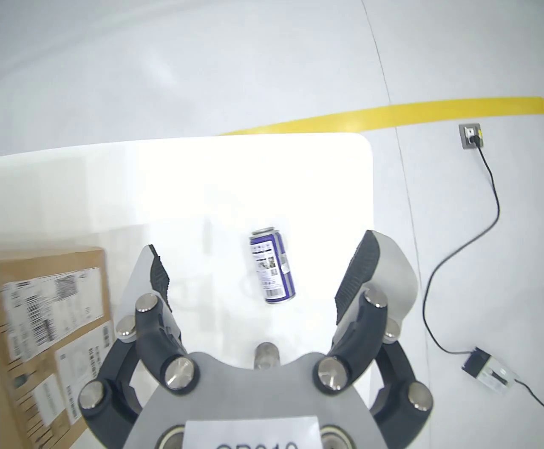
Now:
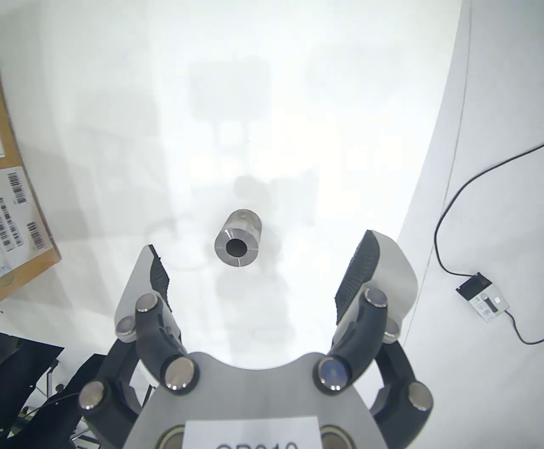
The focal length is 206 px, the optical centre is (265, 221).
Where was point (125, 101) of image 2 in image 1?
[192, 279]
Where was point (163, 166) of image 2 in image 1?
[212, 317]
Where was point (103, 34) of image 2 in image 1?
[183, 243]
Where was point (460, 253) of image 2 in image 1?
[453, 331]
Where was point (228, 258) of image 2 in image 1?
hidden
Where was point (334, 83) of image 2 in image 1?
[314, 264]
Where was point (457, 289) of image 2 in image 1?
[463, 367]
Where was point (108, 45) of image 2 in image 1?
[185, 249]
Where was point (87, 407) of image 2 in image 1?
on the gripper
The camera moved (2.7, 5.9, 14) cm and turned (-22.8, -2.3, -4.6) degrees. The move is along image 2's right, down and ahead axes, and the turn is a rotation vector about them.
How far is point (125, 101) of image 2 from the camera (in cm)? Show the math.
Match in image 1: (192, 279)
Lens distortion: too large to triangulate
Estimated depth ≈ 17.3 cm
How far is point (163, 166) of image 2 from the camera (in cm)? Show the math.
Match in image 1: (212, 317)
Lens distortion: small
Without the rotation = (212, 317) rotated by (22.8, 2.3, 4.6) degrees = (221, 225)
Disparity in y = 225 - 166 = 59 px
Pixels from centre = 225 - 221 = 4 px
Depth = (focal length × move down - pixels from centre × move ahead) / disparity = (206 × 5.9 - 4 × 14) / 59 = (1215.4 - 56) / 59 = 1159.4 / 59 = 19.7 cm
